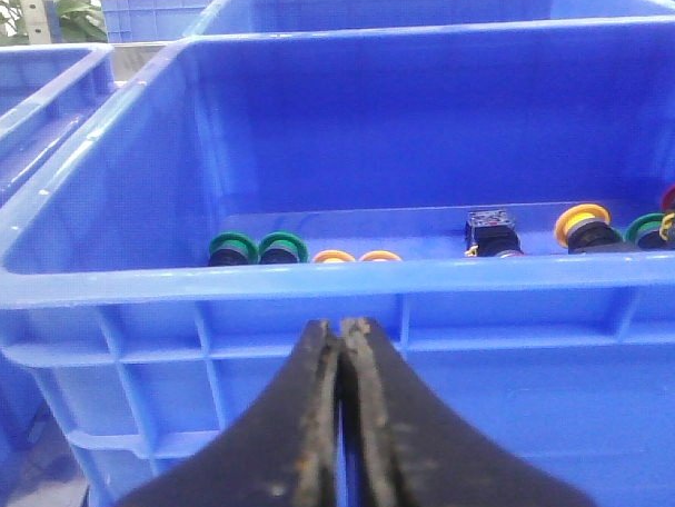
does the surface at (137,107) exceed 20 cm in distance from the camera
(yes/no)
Yes
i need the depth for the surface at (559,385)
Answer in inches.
Approximately 7.9 in
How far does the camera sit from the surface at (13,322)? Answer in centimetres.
Approximately 17.9 cm
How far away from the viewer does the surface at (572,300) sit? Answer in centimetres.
Approximately 17.8 cm
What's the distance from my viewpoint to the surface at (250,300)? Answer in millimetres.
Approximately 174 mm
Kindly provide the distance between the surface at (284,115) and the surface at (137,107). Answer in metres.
Approximately 0.154 m
